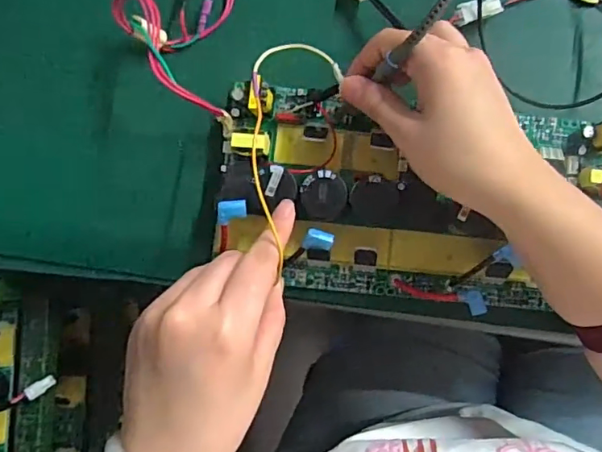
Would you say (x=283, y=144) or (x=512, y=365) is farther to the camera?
(x=512, y=365)

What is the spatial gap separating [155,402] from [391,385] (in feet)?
1.039

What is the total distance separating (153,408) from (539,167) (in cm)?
23.0

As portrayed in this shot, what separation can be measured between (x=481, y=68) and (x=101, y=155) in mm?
270

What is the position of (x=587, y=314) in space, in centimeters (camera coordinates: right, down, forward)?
(15.8, 4.9, 26.2)

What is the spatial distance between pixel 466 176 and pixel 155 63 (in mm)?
199

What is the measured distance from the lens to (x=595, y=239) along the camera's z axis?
242 mm

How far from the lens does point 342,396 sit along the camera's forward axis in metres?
0.524

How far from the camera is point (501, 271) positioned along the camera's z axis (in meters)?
0.334

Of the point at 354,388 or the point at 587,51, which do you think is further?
the point at 354,388

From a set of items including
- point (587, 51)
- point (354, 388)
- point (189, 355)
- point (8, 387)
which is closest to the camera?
point (189, 355)

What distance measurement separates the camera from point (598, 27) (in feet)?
1.123

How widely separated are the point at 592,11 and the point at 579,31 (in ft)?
0.061

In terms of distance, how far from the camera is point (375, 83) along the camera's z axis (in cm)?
29.1

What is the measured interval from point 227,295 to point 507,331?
0.210 metres

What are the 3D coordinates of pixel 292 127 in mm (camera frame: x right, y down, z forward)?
(-4, -71, 366)

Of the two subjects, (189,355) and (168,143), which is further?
(168,143)

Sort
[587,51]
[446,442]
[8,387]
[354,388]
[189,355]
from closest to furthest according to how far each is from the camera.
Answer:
1. [189,355]
2. [446,442]
3. [587,51]
4. [8,387]
5. [354,388]

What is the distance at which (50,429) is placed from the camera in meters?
0.483

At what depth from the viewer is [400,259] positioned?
14.05 inches

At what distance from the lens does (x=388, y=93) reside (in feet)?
0.939

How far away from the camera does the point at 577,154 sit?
1.092 feet

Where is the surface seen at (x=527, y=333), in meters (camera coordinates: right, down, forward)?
(0.163, 0.077, 0.349)
